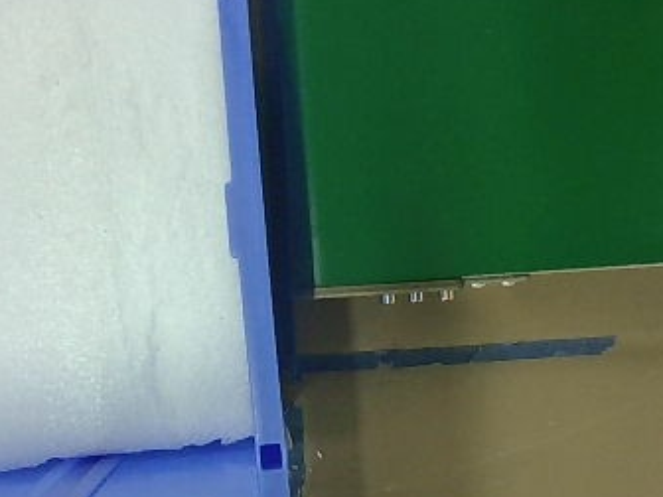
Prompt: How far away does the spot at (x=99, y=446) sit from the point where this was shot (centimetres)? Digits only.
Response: 45.8

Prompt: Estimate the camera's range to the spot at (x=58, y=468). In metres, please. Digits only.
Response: 0.446

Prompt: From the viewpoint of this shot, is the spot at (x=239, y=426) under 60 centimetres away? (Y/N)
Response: Y

